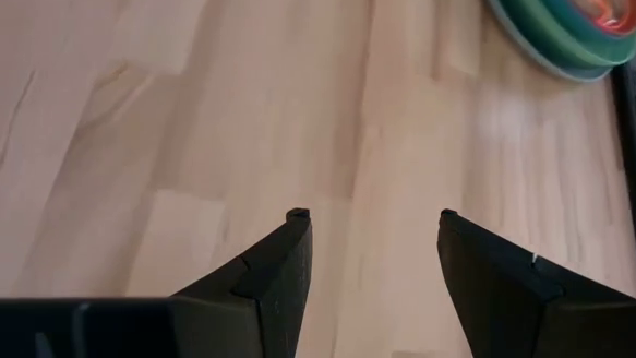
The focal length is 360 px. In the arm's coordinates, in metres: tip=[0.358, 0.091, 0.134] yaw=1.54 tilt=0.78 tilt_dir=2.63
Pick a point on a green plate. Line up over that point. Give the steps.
Green plate: at (597, 52)
Spot straight below the gripper: (269, 252)
Gap right in the image ≈ 0.353 m
Gap up in the image ≈ 0.232 m
Image right, in the arm's axes = (cos(yaw), sin(yaw)) = (cos(1.54), sin(1.54)) = (0.031, 1.000)
Image up, in the arm's axes = (-sin(yaw), cos(yaw)) = (-1.000, 0.031)
Move = gap right × image right + gap up × image up = 0.353 × (0.031, 1.000) + 0.232 × (-1.000, 0.031) = (-0.221, 0.360) m
Goal = tip + move = (0.358, 0.091) + (-0.221, 0.360) = (0.137, 0.451) m
Distance to move = √((-0.221)² + 0.360²) = 0.422 m
Lined up before moving (within 0.02 m)? 0.422 ≥ 0.02, so no
